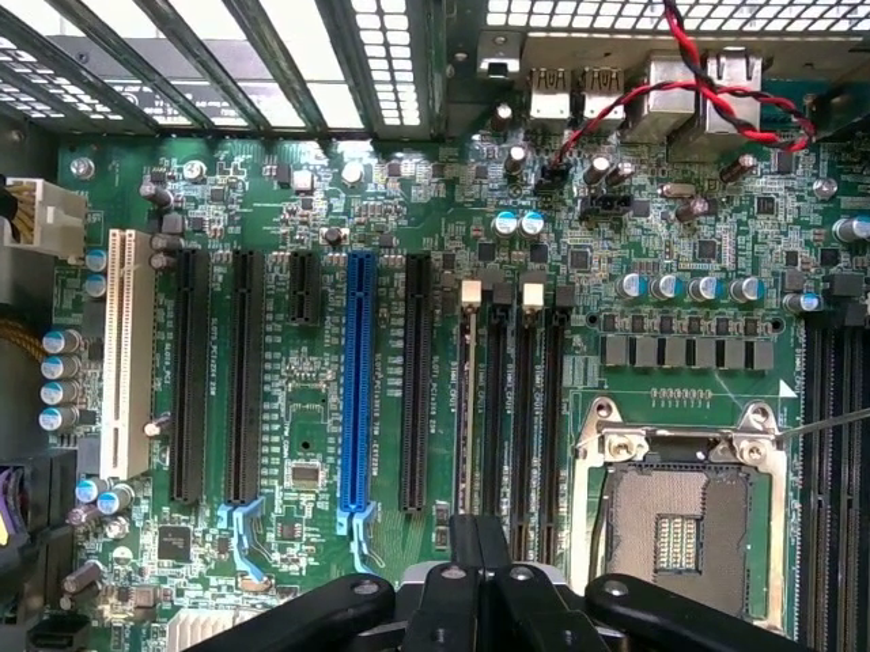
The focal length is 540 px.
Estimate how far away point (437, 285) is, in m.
0.20
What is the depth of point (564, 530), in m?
0.19
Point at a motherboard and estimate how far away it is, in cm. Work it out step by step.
Pixel: (336, 347)
Edge pixels: (50, 397), (810, 380)
Apparent size = √((810 - 50)² + (397 - 380)²) = 760 px
Physical size ≈ 27.1 cm
Depth = focal length × physical size / apparent size = 540 × 27.1 / 760 = 19.3 cm
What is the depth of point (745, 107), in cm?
16.3
